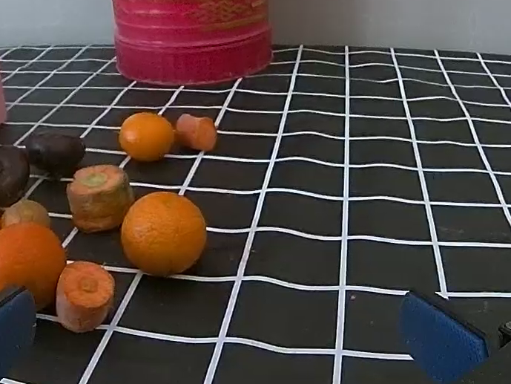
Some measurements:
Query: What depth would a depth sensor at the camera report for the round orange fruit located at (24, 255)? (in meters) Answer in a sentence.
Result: The distance between the lens and the round orange fruit located at (24, 255) is 0.212 meters.
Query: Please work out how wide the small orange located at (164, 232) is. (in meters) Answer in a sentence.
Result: Side to side, the width of the small orange located at (164, 232) is about 0.038 meters.
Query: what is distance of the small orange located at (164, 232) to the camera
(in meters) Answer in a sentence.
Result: From the viewpoint of this photo, the small orange located at (164, 232) is 0.236 meters away.
